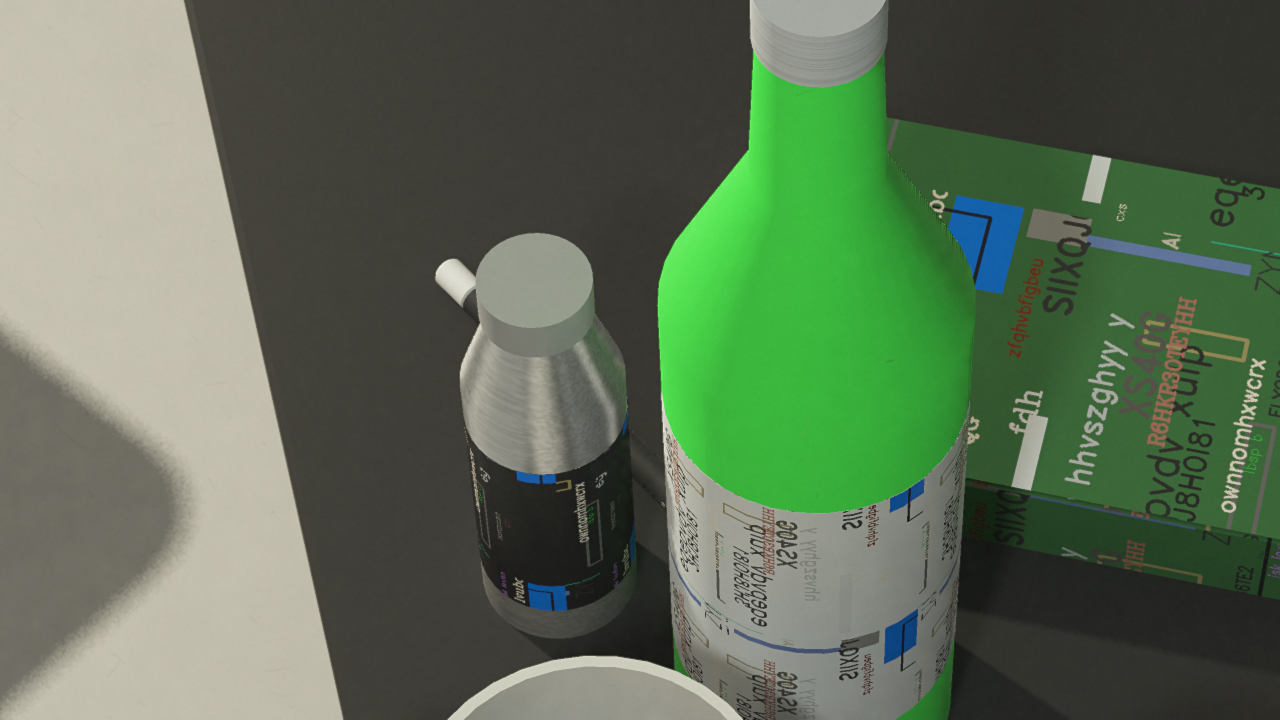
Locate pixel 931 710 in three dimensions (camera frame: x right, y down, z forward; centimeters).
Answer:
(7.8, 9.4, 106.7)

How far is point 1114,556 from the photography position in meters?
1.12

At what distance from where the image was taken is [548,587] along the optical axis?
1.09 metres

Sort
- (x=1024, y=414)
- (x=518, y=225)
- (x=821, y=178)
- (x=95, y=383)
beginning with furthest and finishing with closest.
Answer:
(x=95, y=383) > (x=518, y=225) > (x=1024, y=414) > (x=821, y=178)

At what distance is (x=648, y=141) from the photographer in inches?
47.86

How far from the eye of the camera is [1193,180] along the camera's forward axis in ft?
3.82

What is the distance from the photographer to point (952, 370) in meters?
0.94

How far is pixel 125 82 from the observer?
2380 millimetres

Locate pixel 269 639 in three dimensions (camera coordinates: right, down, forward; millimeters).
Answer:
(-201, 151, 2153)

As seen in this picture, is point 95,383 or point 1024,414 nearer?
point 1024,414

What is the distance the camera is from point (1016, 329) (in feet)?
3.73

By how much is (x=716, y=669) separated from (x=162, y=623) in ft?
3.80

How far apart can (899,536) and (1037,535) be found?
5.97 inches

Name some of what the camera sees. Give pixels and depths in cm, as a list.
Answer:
- bottle (548, 442): 103.5 cm

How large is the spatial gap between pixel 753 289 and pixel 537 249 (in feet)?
0.39

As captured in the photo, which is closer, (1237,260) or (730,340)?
(730,340)

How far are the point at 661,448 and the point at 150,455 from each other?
3.642 ft

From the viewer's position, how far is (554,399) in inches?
40.41
